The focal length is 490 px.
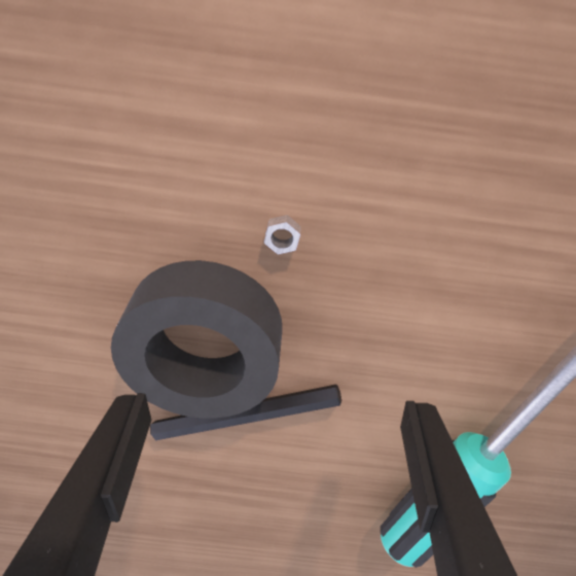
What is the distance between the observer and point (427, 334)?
16.8cm

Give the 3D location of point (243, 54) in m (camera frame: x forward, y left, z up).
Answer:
(0.119, 0.011, 0.057)

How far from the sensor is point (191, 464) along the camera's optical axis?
0.220 m

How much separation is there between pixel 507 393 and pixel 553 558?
0.435ft

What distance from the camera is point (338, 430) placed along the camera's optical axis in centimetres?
20.0

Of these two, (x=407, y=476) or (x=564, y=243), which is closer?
(x=564, y=243)

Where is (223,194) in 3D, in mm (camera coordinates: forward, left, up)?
(141, 19, 27)

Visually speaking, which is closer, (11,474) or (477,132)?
(477,132)

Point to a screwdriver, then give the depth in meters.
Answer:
(478, 465), 0.179 meters

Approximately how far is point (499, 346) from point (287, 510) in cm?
13.4

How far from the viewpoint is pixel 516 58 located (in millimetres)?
116

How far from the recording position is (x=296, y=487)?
0.226 metres

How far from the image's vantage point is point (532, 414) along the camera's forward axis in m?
0.166

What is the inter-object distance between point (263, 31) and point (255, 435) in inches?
5.98

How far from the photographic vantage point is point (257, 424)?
201mm

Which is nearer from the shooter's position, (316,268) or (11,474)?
(316,268)

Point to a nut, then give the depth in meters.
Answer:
(279, 243), 0.147 meters

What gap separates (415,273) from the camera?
0.153 metres

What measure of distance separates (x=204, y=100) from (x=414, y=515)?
0.179 metres
